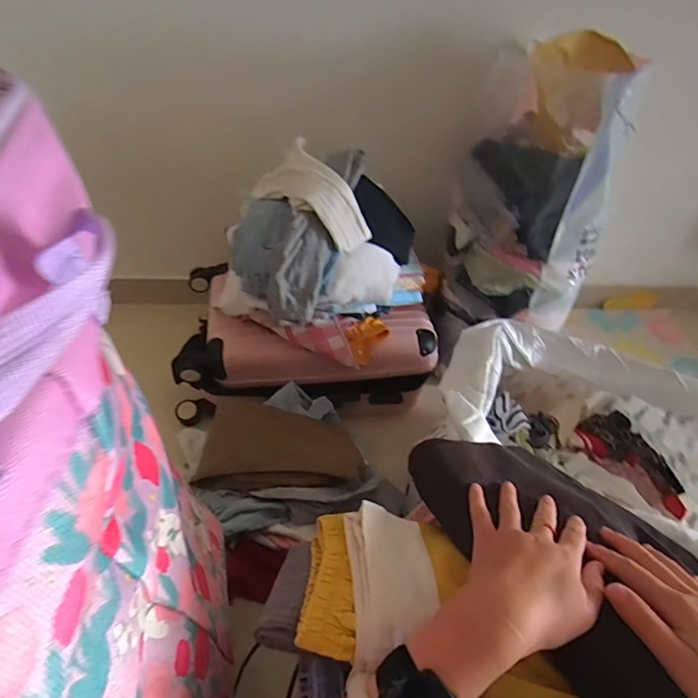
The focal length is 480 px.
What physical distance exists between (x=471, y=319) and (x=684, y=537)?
0.678m

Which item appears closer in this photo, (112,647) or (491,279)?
(112,647)

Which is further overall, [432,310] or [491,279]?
[432,310]

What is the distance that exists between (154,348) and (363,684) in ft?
3.995

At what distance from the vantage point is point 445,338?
4.002ft

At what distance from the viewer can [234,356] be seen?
3.396 feet

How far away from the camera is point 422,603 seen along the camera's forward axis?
36.2cm

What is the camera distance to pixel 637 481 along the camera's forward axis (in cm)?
105.2

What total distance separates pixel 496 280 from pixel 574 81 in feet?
1.396

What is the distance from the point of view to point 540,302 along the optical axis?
107.5 cm

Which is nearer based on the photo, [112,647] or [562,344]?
[112,647]

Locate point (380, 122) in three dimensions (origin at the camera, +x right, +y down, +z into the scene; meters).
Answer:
(0.086, -0.613, 1.295)

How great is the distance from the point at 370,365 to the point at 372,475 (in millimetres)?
249

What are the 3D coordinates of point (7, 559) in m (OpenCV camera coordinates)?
(-0.095, 0.059, 0.134)

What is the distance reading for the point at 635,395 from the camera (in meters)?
0.927

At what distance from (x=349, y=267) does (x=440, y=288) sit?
372 millimetres

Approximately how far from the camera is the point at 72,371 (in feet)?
0.559

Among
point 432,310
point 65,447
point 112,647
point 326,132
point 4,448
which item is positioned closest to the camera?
point 4,448

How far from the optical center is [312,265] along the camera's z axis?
0.872m

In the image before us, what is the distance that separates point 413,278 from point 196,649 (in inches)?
33.91

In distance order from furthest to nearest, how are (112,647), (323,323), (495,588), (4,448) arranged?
(323,323)
(495,588)
(112,647)
(4,448)

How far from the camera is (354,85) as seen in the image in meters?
1.267

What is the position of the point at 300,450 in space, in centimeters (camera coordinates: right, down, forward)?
(-9.5, 19.6, 92.7)
